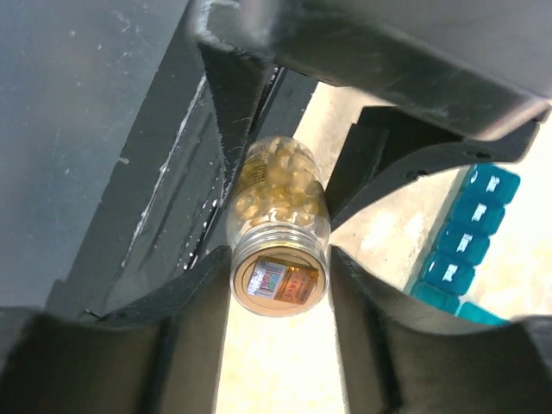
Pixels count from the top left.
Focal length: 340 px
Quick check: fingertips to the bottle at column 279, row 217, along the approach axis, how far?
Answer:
The bottle at column 279, row 217 lies ahead of the gripper tips, along the gripper axis, by 0.3 in.
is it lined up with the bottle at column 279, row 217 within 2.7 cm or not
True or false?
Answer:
True
